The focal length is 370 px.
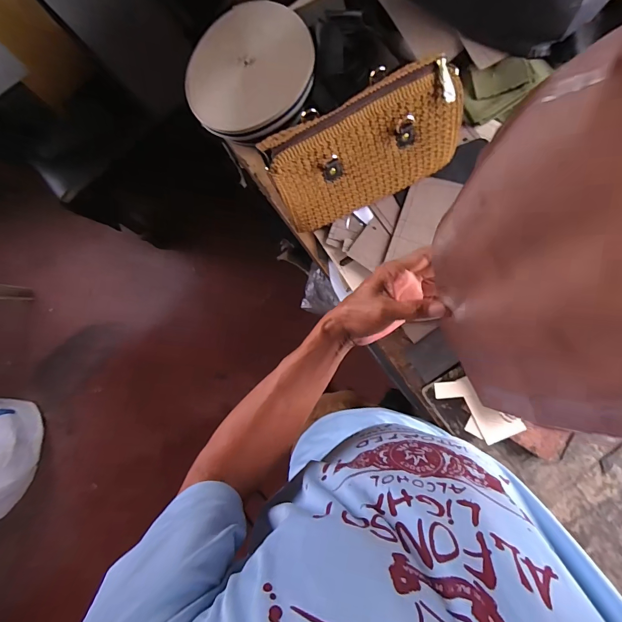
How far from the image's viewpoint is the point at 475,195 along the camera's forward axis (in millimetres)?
319

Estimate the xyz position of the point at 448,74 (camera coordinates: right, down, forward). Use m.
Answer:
(0.182, -0.312, 0.486)

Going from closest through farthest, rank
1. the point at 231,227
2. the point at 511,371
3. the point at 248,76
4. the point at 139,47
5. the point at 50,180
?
1. the point at 511,371
2. the point at 248,76
3. the point at 139,47
4. the point at 50,180
5. the point at 231,227

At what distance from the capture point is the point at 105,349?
170.1 centimetres

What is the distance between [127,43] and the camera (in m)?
1.001

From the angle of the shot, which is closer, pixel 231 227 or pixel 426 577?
pixel 426 577

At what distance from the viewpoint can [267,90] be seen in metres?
0.671

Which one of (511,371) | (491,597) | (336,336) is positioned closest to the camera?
(491,597)

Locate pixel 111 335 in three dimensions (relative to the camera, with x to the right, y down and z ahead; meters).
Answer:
(-0.922, 0.113, 1.699)

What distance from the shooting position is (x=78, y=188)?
1.236 m

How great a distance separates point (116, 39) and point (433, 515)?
128.5 centimetres

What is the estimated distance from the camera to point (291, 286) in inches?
72.07

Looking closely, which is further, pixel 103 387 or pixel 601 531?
pixel 103 387

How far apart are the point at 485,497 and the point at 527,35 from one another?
724mm

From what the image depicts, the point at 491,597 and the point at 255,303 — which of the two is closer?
the point at 491,597

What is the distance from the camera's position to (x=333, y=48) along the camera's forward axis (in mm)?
652

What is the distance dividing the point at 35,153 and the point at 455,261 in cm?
136.1

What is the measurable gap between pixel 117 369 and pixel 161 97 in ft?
3.884

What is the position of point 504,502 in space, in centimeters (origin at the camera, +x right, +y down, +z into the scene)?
(16.7, 16.5, 31.7)

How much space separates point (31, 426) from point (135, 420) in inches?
15.90

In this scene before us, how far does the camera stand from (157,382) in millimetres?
1815

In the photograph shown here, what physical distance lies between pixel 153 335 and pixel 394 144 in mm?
1567

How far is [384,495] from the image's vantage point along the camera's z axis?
31.6 cm
